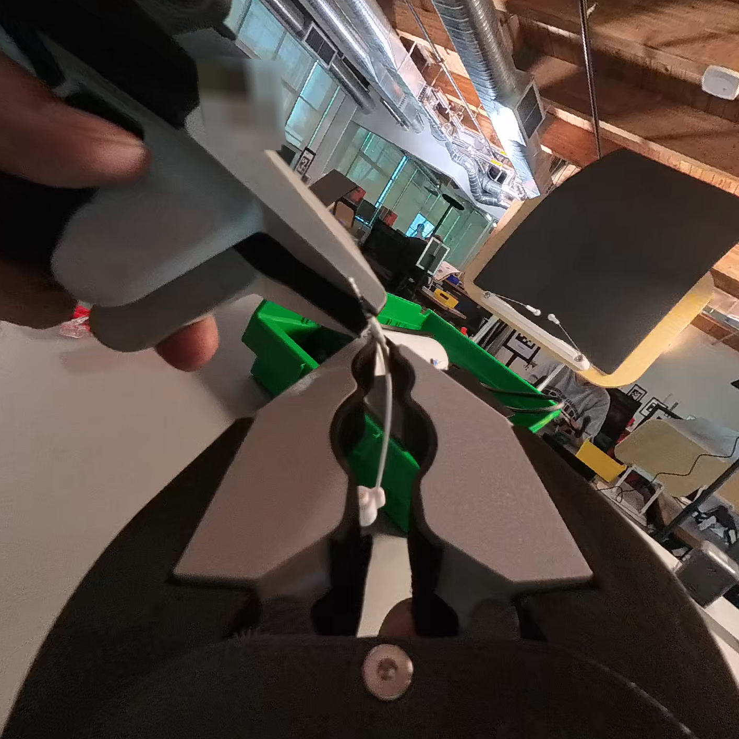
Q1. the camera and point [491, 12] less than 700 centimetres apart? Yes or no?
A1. Yes

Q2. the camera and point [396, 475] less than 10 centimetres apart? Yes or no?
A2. No

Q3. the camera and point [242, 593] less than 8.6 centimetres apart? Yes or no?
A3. Yes

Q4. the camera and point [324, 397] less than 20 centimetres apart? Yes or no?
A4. Yes

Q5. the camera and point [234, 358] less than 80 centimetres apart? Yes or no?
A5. Yes

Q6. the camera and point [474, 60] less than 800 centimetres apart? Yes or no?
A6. Yes

